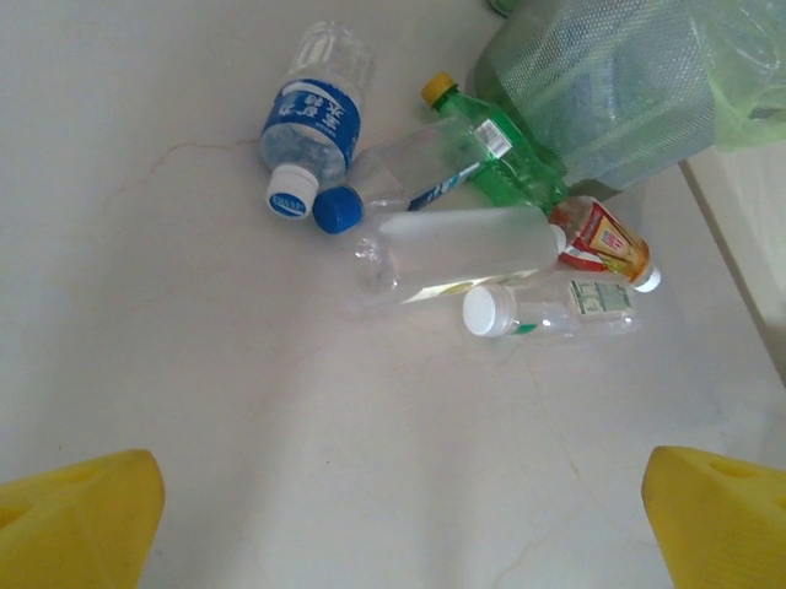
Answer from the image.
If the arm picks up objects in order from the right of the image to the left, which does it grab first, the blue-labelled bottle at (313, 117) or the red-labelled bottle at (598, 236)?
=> the red-labelled bottle
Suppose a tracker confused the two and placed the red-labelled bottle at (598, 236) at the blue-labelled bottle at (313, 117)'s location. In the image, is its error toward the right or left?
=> left
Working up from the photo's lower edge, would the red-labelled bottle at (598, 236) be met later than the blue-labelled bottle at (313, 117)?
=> no
